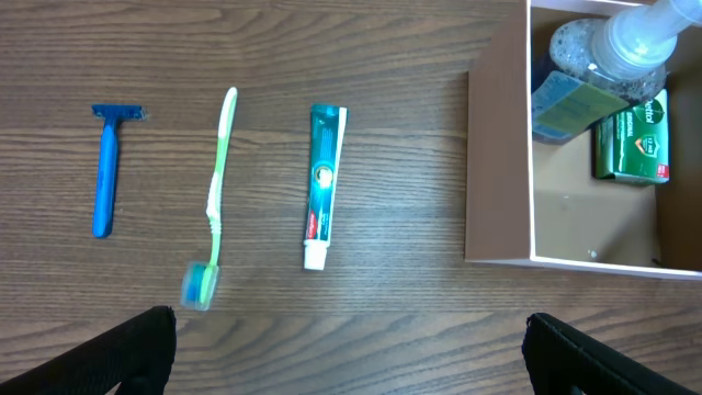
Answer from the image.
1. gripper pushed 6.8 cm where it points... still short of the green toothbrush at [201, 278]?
Yes.
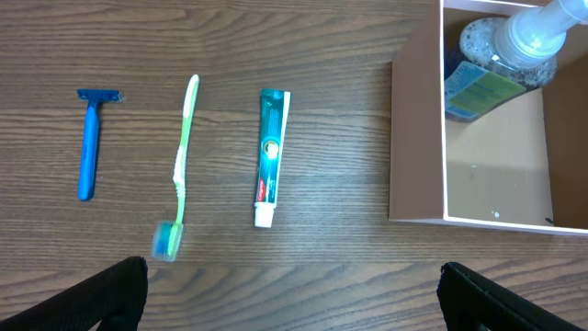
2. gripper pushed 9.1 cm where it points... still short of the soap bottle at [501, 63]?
Yes.
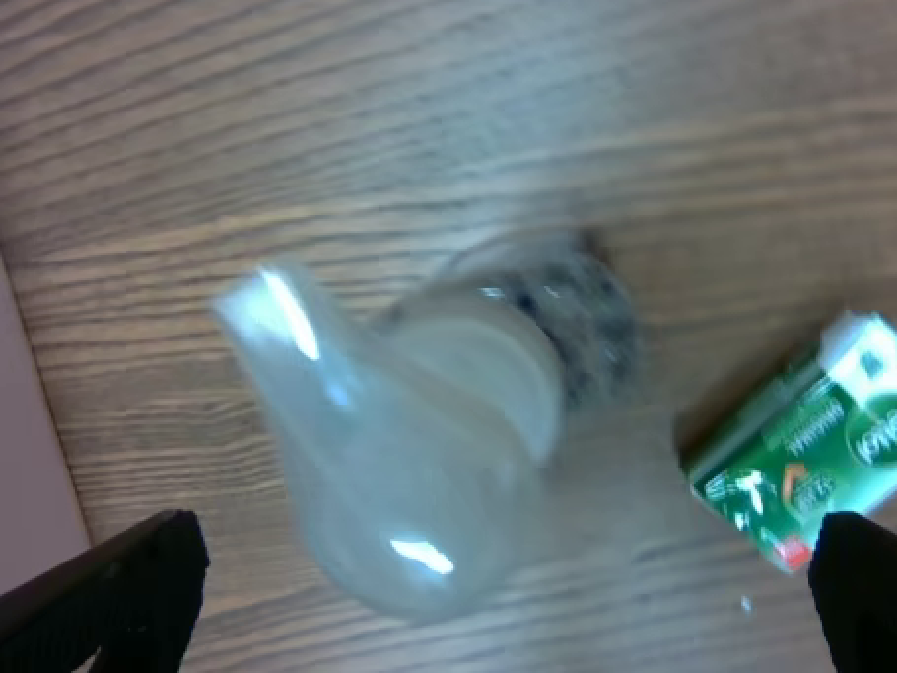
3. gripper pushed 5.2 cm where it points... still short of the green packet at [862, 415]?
Yes.
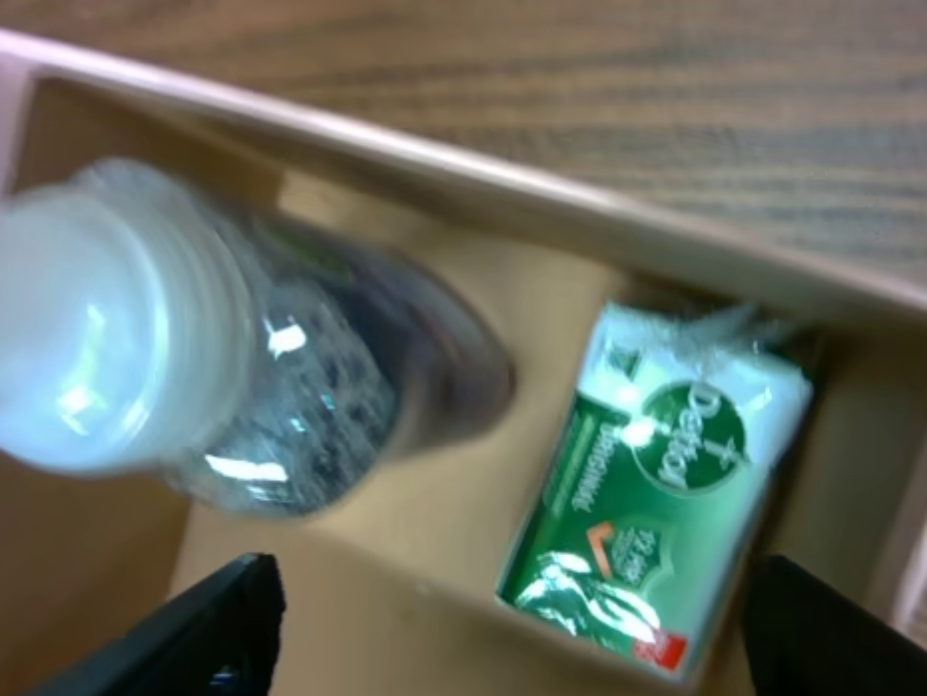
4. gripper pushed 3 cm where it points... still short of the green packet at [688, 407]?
Yes.
